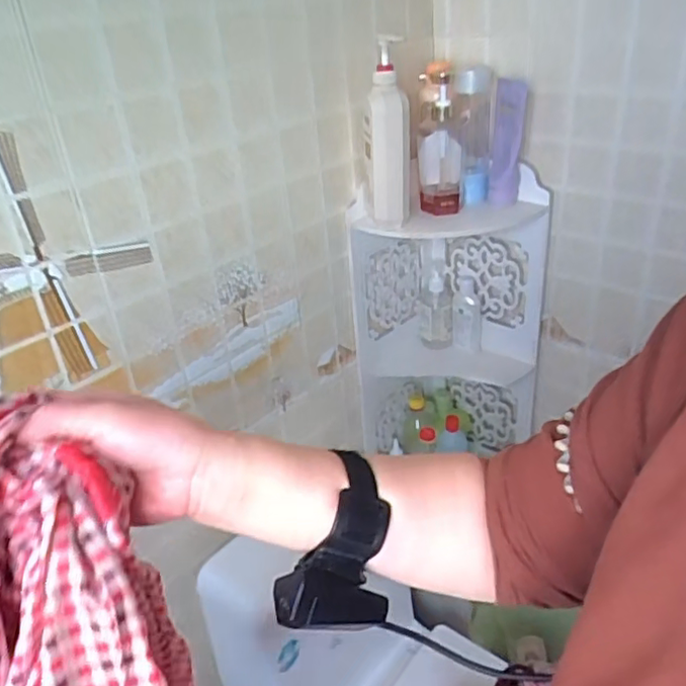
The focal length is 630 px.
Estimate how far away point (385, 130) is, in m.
0.894
